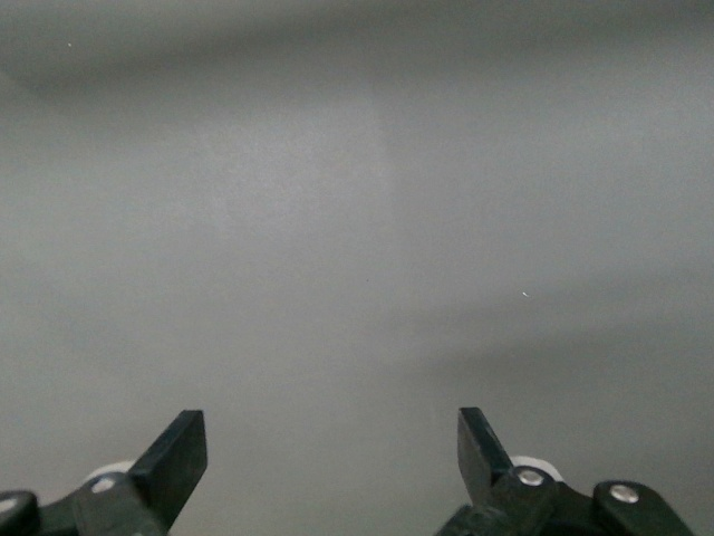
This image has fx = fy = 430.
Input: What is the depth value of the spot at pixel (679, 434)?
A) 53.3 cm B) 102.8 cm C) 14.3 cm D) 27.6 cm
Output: A)
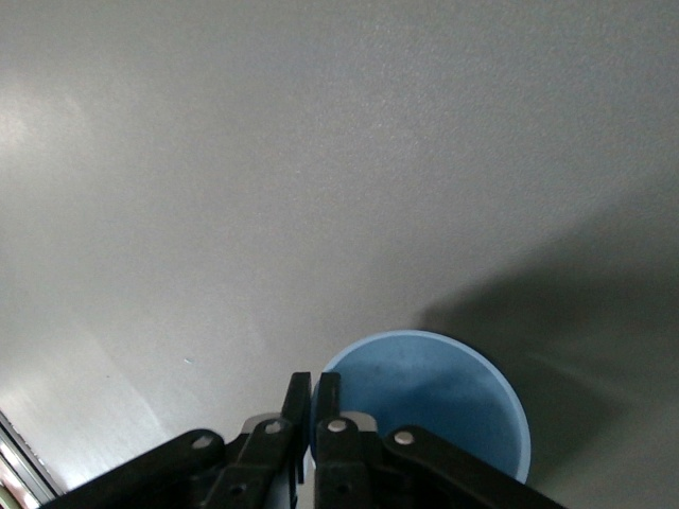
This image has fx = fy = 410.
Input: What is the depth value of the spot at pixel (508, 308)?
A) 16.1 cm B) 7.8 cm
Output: A)
